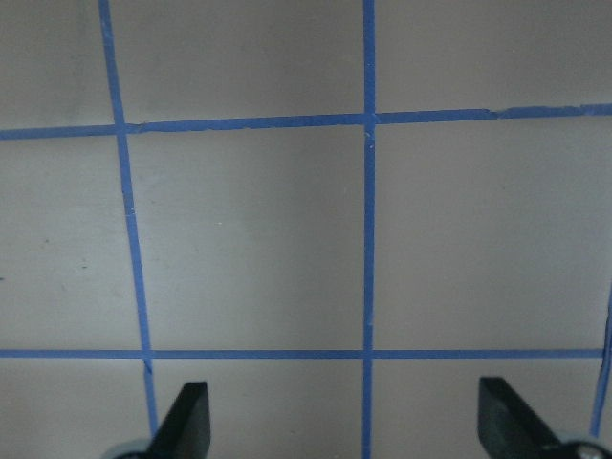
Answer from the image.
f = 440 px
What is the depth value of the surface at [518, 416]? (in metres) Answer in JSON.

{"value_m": 0.119}

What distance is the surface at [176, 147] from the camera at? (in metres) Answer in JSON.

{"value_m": 0.430}

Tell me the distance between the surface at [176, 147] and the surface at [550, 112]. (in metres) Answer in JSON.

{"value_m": 0.349}

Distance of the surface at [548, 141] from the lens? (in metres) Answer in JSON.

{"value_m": 0.408}

